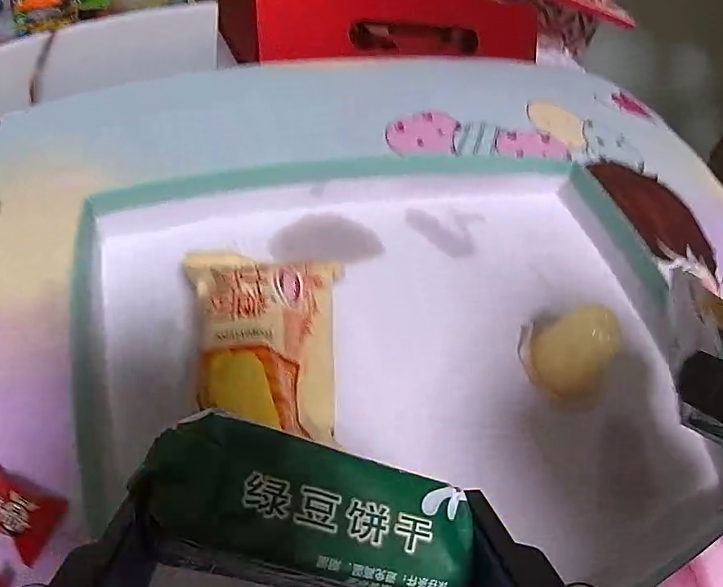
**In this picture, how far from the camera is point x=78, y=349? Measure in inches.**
I'd estimate 6.5 inches.

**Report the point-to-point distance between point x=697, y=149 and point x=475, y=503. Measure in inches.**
Roughly 69.3 inches.

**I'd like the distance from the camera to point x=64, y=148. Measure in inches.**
Point x=64, y=148 sits about 10.5 inches away.

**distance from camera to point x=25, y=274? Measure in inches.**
About 8.1 inches.

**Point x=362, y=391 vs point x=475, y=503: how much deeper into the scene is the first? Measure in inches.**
Close to 4.1 inches.

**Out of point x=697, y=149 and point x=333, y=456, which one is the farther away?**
Point x=697, y=149 is deeper.

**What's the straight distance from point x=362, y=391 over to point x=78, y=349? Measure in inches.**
Roughly 4.5 inches in a straight line.

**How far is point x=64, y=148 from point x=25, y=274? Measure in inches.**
Just about 4.1 inches.

